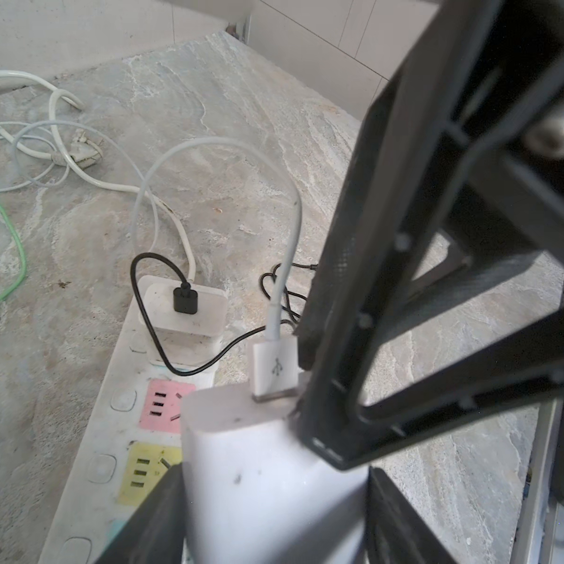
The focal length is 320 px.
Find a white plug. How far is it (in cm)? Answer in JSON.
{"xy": [267, 478], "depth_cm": 7.6}
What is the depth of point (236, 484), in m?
0.07
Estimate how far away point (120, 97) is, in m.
0.43
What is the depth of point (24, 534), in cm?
19.6
